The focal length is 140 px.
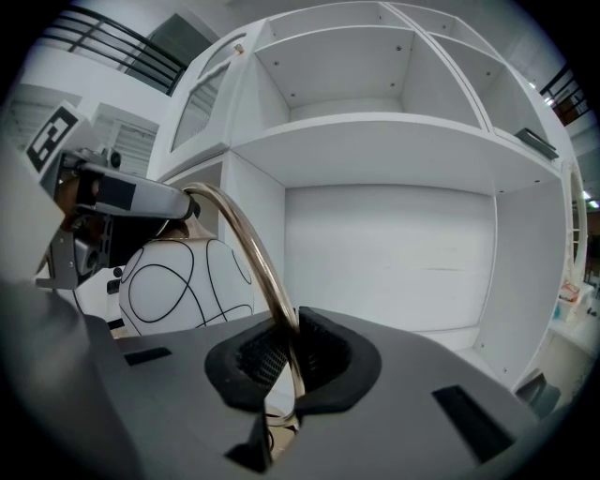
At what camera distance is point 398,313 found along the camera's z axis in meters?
0.331

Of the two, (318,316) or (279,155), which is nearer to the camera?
(318,316)

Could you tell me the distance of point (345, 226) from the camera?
0.375 meters

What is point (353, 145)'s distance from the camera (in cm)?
18.7

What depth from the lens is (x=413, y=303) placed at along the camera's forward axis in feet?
1.040

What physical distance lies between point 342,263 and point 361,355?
0.348m

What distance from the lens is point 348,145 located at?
0.189 meters

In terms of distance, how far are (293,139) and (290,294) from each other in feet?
1.363

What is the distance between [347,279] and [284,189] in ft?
1.049

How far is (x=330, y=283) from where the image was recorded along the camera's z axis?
395mm

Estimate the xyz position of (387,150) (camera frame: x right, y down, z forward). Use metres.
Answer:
(0.141, -0.140, 0.184)

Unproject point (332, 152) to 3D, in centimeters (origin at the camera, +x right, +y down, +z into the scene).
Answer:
(5.4, -14.3, 21.3)

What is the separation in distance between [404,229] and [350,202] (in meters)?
0.163

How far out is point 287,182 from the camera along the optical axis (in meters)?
0.369

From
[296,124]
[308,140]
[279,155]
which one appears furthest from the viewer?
[279,155]

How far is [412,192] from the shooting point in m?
0.311

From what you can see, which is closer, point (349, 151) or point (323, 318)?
point (323, 318)
